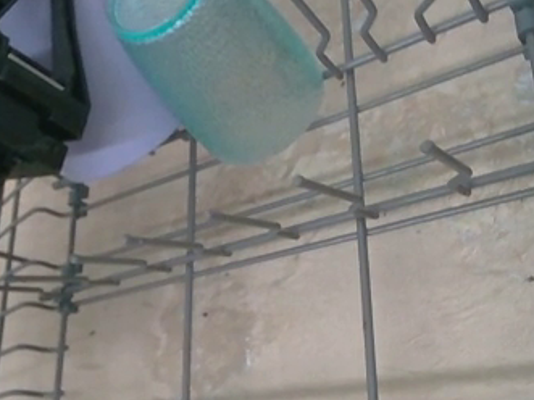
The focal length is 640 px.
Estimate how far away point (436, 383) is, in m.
0.298
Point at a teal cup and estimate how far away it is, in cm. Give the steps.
Pixel: (218, 45)
Edges: (160, 96), (266, 0)
Size in pixels = sqrt((266 - 160)^2 + (96 - 0)^2) = 143 px
True size ≈ 6.6 cm
Depth = focal length * true size / size in pixels = 640 * 6.6 / 143 = 29.5 cm
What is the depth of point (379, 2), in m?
0.386
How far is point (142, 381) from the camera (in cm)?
40.9
